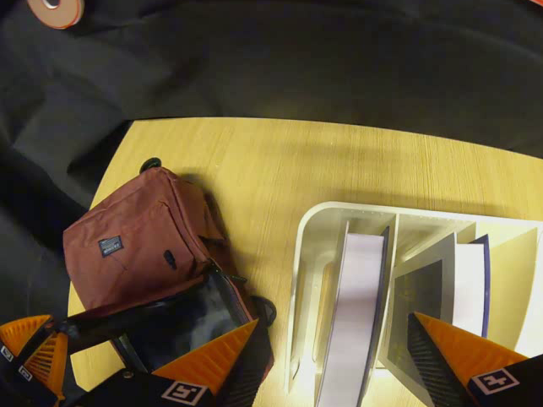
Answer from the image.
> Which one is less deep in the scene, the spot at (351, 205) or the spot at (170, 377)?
the spot at (170, 377)
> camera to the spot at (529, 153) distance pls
36.5 cm
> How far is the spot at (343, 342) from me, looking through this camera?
15.0 cm
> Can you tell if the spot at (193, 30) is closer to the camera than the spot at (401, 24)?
no
